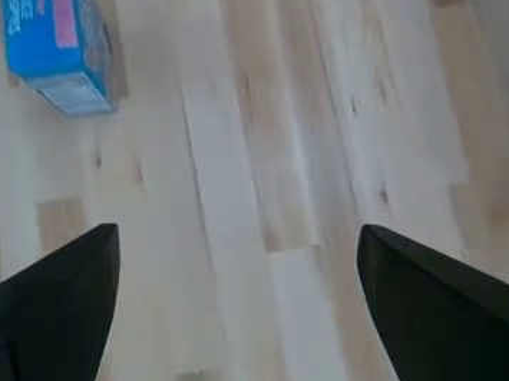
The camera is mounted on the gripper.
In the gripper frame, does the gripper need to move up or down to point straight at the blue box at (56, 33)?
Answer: Up.
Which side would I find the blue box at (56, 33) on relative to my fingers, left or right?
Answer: Left.
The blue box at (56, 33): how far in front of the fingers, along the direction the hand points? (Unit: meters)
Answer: 0.183 m.
